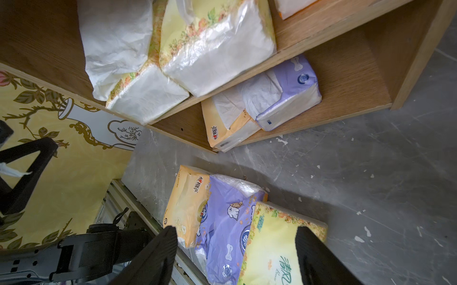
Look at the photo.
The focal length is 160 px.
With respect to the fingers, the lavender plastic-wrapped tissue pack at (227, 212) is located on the left.
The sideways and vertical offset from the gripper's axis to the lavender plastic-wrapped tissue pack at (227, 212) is 1.1 cm left and 11.9 cm down.
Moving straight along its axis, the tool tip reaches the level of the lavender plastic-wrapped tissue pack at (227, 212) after 12.1 cm.
